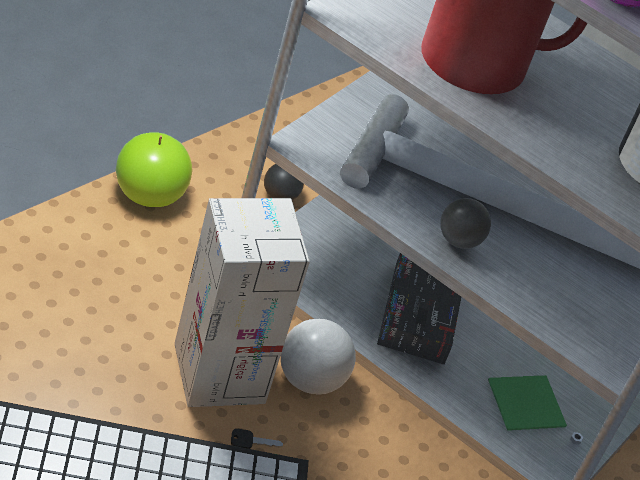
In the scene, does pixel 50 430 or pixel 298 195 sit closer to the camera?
pixel 50 430

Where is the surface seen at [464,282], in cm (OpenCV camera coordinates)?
(12.0, 3.5, 132.6)

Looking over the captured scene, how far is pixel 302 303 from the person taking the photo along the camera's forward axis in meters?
1.475

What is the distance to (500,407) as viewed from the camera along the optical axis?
143.5 cm

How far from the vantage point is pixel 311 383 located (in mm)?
1381

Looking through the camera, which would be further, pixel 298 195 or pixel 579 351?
pixel 298 195

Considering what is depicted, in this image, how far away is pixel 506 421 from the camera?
1.425 m

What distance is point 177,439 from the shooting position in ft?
4.371

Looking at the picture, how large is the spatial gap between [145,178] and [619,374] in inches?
19.02

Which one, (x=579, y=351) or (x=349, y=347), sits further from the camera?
(x=349, y=347)

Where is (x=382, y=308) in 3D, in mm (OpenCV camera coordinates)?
(59, 64, 1493)

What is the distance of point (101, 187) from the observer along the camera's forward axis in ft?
5.060

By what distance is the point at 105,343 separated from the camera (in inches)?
55.36

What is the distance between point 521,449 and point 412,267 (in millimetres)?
205

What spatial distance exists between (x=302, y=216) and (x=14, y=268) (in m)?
0.288

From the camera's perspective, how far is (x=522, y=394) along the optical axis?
1.452 meters

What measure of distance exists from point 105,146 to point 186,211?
1184 mm
